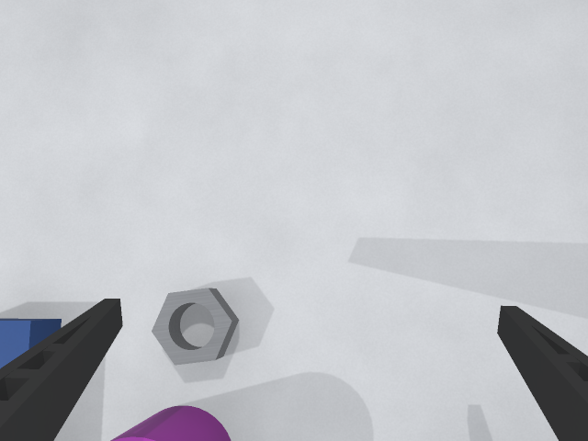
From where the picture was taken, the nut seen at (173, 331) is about 19.9 cm away.
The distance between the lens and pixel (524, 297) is 19.8 cm.
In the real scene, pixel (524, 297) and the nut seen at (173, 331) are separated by 12.9 cm, point to point.
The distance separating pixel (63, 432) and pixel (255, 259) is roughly 9.8 cm.
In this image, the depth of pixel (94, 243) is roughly 21.6 cm.
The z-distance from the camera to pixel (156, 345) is 20.8 cm.
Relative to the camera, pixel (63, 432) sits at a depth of 20.6 cm.
